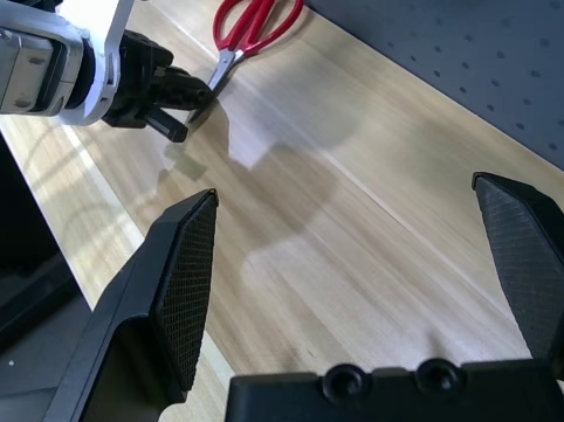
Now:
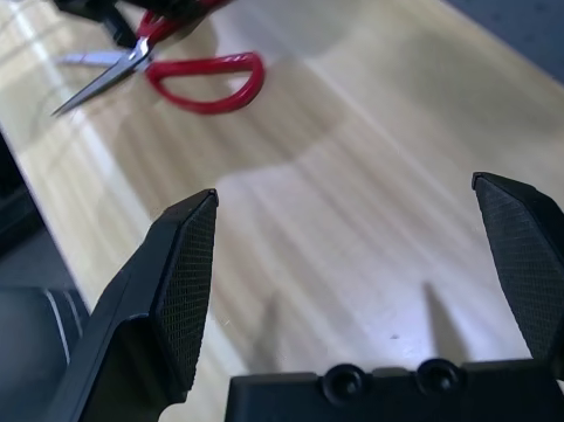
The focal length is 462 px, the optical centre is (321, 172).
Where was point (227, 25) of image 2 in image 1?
[246, 116]
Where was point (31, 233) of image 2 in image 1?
[53, 311]
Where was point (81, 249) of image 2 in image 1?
hidden
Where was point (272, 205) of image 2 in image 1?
[295, 287]
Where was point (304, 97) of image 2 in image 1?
[321, 184]
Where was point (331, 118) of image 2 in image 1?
[346, 203]
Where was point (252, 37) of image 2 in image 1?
[271, 131]
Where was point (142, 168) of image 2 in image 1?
hidden
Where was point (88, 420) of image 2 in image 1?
on the gripper
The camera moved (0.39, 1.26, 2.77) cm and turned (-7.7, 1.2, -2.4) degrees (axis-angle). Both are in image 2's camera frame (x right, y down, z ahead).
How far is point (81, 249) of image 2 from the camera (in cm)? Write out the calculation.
Match in image 1: hidden, so can't triangulate
Depth by eye: about 27.1 cm
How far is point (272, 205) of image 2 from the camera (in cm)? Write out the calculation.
Match in image 1: (295, 287)
Lens distortion: small
Corrected for the turn = (295, 287) rotated by (7.7, -1.2, 2.4) degrees = (283, 222)
Disparity in y = 222 - 205 = 17 px
Pixels from centre = 222 - 172 = 50 px
Depth = (focal length * move down - pixels from centre * move ahead) / disparity = (462 * 1.26 - 50 * 2.77) / 17 = (582.12 - 138.5) / 17 = 443.62 / 17 = 26.1 cm
